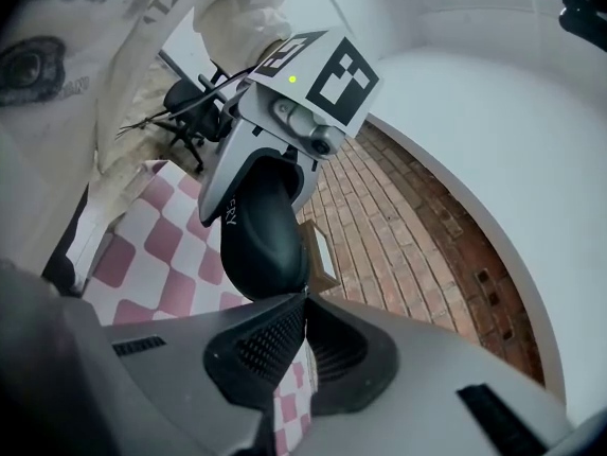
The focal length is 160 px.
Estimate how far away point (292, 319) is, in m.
0.09
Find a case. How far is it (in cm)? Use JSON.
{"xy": [261, 240], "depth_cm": 11.0}
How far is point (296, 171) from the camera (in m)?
0.16
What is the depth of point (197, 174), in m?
1.29
